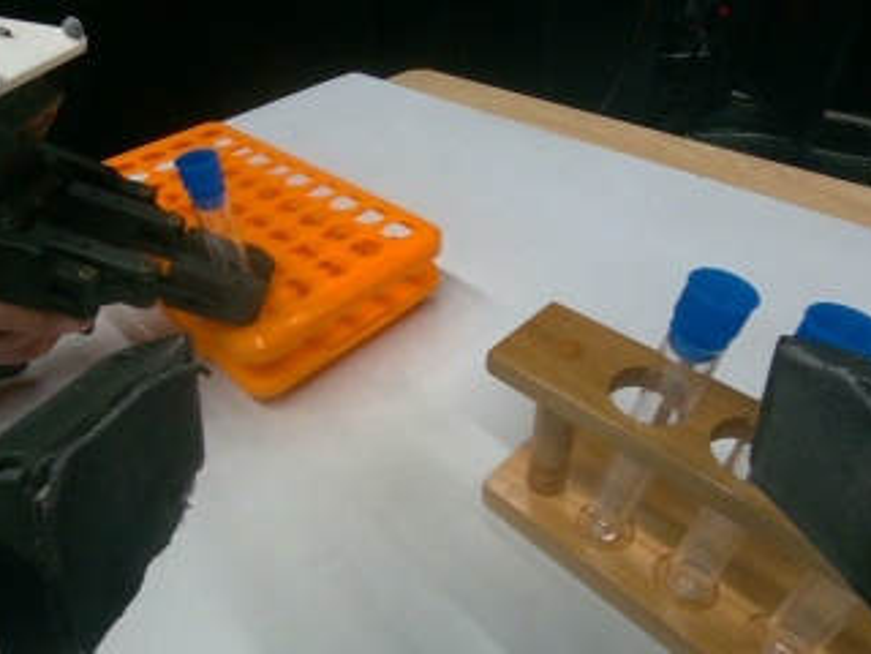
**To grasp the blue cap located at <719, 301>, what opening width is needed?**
approx. 0.6 inches

